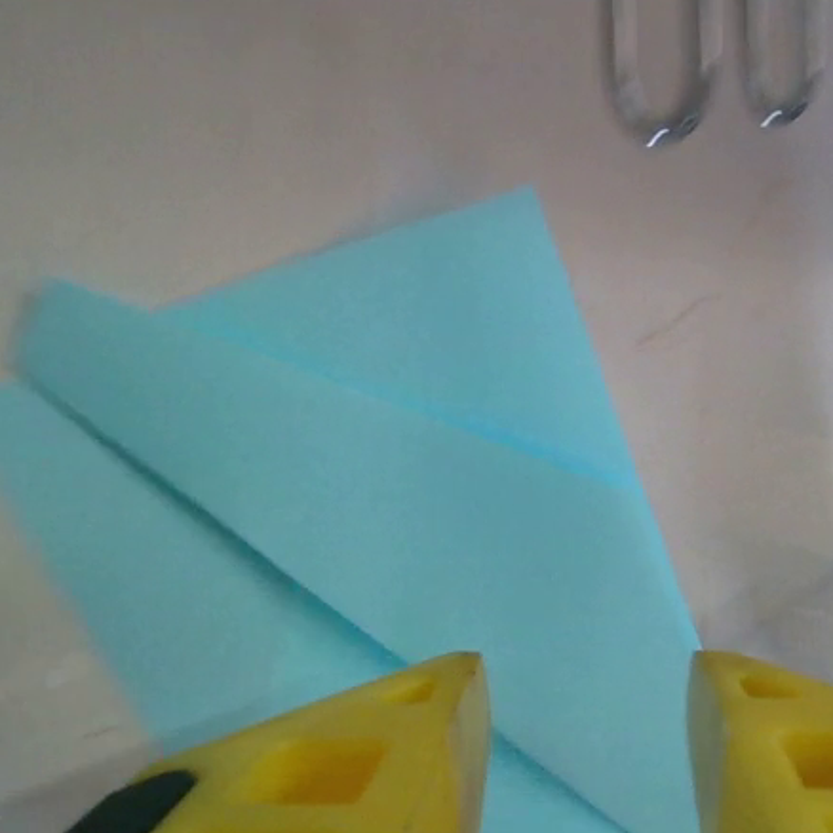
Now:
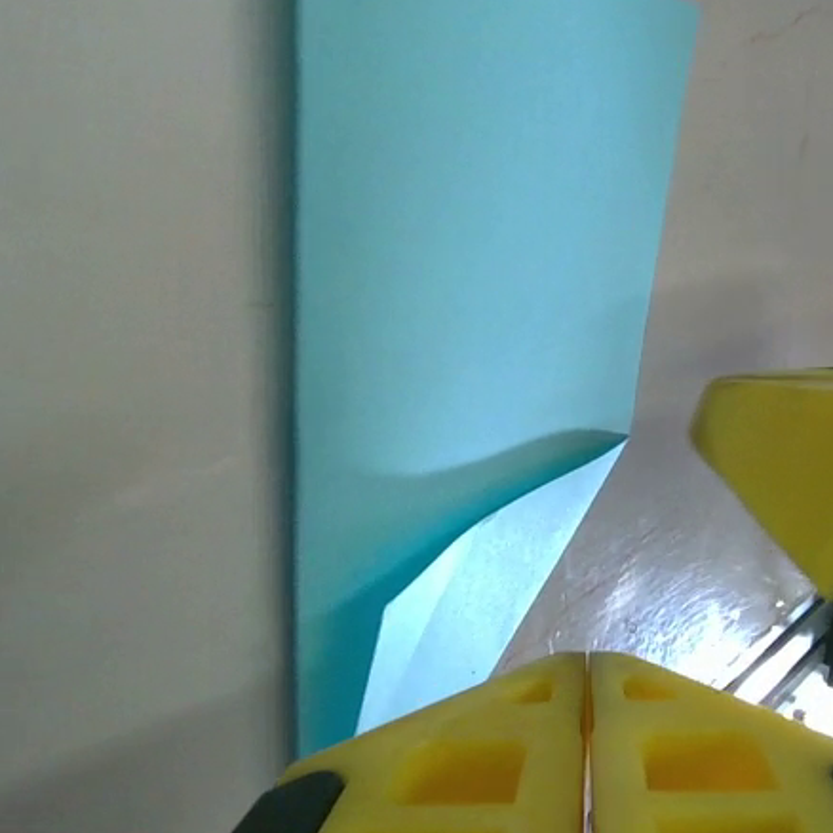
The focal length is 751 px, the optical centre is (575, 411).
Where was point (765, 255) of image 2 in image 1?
[671, 521]
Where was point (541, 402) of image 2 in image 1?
hidden
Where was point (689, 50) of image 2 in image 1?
[573, 369]
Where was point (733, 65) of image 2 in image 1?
[621, 368]
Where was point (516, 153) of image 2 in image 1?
[388, 512]
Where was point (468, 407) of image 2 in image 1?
hidden
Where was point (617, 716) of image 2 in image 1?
on the gripper
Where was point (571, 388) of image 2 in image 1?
hidden
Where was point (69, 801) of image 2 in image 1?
out of view
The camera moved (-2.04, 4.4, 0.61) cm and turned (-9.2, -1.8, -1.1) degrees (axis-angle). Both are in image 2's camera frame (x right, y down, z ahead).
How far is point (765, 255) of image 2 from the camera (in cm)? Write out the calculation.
Same point in image 1: (671, 521)
Lens distortion: small
Without the rotation = (671, 521) rotated by (9.2, 1.8, 1.1) degrees = (693, 402)
Shift in y = 402 - 255 = 147 px
Pixels from centre = 402 - 411 = -9 px
Depth = (focal length * move down - pixels from centre * move ahead) / shift = (751 * 4.4 - (-9) * 0.61) / 147 = (3304.4 - (-5.49)) / 147 = 3309.89 / 147 = 22.5 cm
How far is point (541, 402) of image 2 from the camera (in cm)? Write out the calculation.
Same point in image 1: hidden, so can't triangulate
Depth by eye: about 16.5 cm
